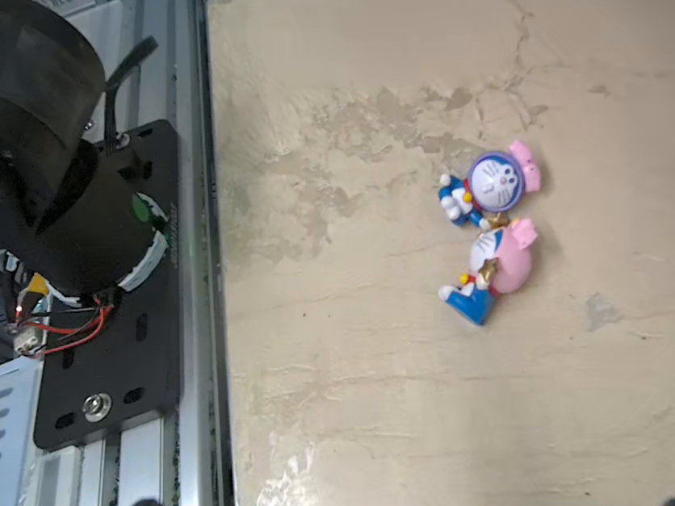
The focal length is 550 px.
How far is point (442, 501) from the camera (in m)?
0.218
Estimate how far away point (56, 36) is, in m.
0.227
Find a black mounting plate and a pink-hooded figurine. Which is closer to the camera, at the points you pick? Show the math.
Black mounting plate: pixel (126, 363), depth ≈ 27.6 cm
Pink-hooded figurine: pixel (497, 272), depth ≈ 24.1 cm
Depths: 24.1 < 27.6
Answer: pink-hooded figurine
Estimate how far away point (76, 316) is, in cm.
29.5
